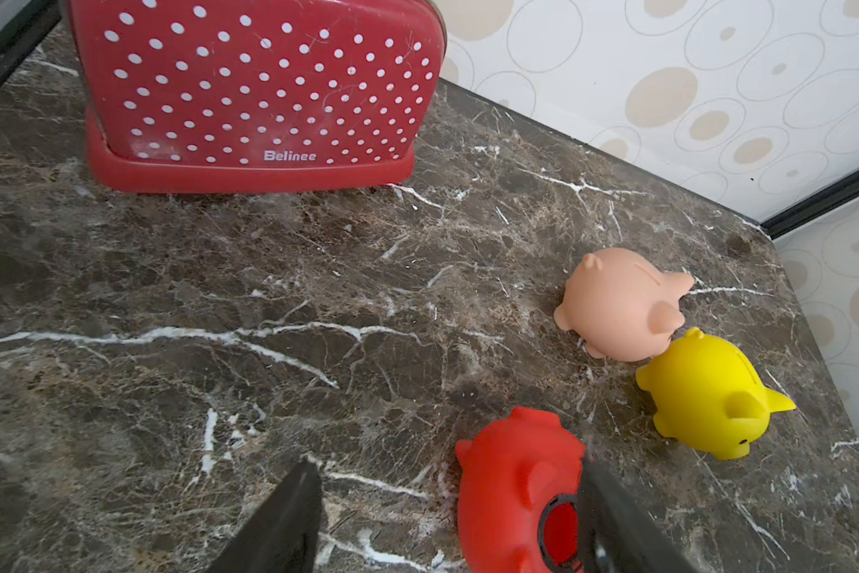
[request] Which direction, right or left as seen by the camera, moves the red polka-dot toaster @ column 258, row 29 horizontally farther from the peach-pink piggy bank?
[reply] left
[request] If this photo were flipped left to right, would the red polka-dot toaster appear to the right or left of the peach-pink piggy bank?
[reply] right
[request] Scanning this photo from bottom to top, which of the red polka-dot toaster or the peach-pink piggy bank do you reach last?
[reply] the red polka-dot toaster
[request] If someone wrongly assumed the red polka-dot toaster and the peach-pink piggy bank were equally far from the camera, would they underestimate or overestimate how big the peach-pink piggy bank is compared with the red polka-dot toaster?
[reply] underestimate
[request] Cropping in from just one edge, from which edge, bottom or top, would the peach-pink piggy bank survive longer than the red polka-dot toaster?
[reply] top
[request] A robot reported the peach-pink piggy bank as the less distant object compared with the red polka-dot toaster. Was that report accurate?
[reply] no
